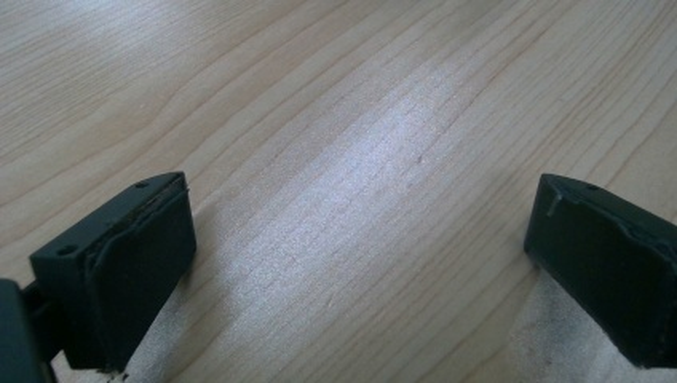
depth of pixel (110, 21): 129 millimeters.
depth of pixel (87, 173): 106 millimeters.
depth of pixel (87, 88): 118 millimeters.
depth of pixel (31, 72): 120 millimeters.
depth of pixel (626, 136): 114 millimeters.
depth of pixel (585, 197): 70 millimeters.
